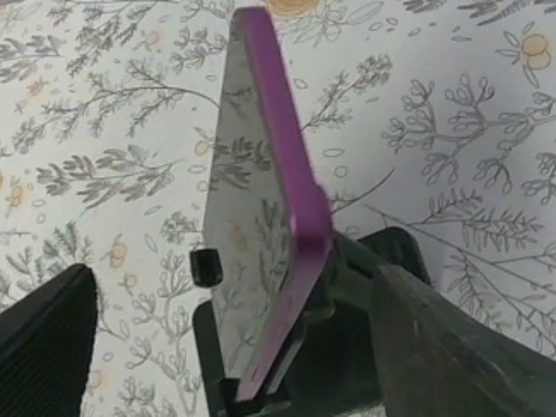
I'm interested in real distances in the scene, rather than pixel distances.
The distance separating the point at (526, 241) and the point at (409, 35) is roughly 5 inches.
The point at (526, 241) lies at roughly 12 inches from the camera.
From the lens, the point at (457, 332) is about 4 inches away.
Measured from the camera, the point at (81, 187) is 17 inches away.
